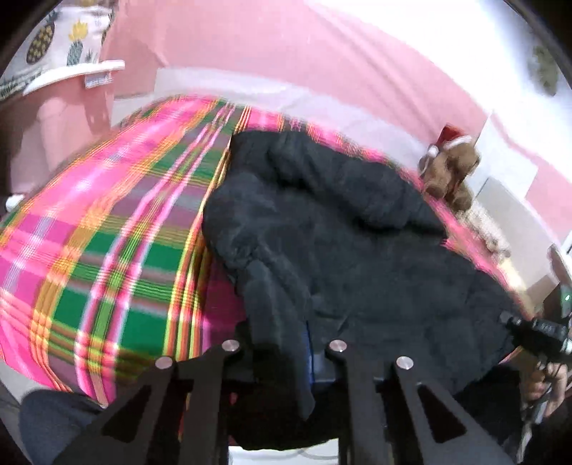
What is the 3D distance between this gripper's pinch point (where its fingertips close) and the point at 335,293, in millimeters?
90

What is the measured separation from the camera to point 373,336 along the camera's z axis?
18.0cm

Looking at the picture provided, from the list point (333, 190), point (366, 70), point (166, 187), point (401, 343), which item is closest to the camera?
point (401, 343)

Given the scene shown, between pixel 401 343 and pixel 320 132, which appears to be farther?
pixel 320 132

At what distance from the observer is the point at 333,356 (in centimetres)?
7.6

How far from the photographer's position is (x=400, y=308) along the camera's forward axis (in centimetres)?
21.0

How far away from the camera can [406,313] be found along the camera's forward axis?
0.207m

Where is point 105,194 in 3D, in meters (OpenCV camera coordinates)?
(-0.230, -0.067, 0.212)

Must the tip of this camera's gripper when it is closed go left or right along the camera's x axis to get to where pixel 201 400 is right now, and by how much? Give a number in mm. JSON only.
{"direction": "left", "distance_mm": 24}

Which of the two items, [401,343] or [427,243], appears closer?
[401,343]

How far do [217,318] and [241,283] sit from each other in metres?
0.061

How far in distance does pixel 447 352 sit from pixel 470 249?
2.210ft

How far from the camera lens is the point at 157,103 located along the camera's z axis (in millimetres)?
558

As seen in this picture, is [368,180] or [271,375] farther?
[368,180]

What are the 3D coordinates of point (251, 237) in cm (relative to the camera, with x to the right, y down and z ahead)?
(-2.3, -0.6, 16.1)

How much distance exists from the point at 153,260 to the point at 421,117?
121.9 cm

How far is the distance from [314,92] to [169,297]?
0.949 m

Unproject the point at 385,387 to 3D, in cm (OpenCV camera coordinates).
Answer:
(4.0, 5.4, 6.5)

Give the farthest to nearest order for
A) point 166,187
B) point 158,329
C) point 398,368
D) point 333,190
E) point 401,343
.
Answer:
point 333,190 → point 166,187 → point 401,343 → point 158,329 → point 398,368

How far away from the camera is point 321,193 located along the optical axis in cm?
31.3

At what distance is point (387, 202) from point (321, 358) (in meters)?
0.330

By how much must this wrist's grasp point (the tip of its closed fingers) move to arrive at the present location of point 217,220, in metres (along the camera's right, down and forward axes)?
(-0.055, -0.057, 0.050)

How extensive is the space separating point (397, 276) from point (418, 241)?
15.3cm

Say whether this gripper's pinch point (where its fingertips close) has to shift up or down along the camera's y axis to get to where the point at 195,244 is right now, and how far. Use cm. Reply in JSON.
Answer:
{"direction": "up", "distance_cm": 3.7}

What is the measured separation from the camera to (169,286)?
16.8 cm

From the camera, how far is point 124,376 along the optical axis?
10.2cm

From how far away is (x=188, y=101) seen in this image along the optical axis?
0.624m
